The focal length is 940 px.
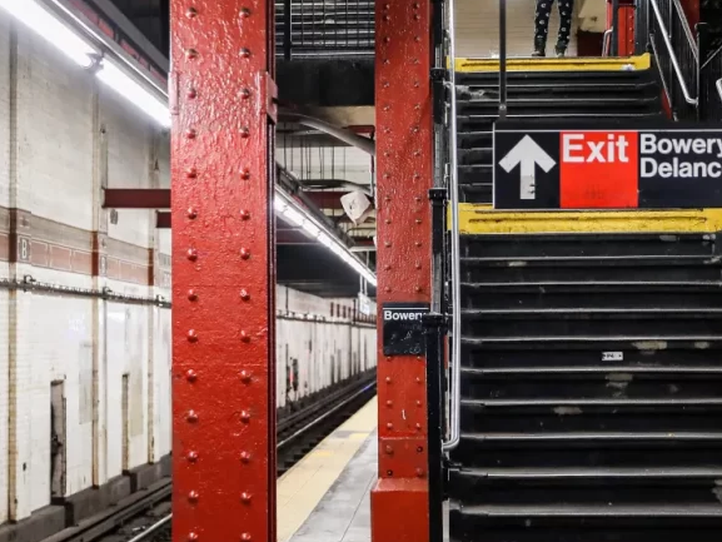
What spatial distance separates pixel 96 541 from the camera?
11111 millimetres

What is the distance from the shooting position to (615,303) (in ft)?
21.8

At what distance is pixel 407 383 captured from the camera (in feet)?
22.8

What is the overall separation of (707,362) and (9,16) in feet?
25.7

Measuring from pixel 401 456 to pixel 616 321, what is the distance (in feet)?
6.03

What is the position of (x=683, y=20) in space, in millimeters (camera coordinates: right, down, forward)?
(2846, -2210, 8075)

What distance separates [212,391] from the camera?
12.3ft

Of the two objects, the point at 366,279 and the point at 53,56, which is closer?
the point at 53,56

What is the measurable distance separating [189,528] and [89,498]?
29.4 feet

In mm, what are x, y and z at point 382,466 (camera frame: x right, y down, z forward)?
(159, 1424, 6861)

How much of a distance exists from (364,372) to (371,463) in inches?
1668

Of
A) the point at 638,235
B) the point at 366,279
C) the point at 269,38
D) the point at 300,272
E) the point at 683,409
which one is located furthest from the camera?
the point at 366,279

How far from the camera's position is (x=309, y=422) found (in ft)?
80.7

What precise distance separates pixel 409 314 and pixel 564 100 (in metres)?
2.92

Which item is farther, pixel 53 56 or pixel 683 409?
pixel 53 56

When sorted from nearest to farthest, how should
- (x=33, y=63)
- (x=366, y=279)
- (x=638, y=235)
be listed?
(x=638, y=235) < (x=33, y=63) < (x=366, y=279)

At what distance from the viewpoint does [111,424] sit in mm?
13130

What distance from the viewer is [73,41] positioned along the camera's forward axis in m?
6.28

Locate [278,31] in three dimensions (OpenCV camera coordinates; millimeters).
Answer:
(-997, -2918, 11579)

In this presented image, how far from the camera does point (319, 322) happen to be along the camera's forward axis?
33.6m

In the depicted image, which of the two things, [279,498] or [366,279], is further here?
[366,279]

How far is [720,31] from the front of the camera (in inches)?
591

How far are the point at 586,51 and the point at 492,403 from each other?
40.1 feet
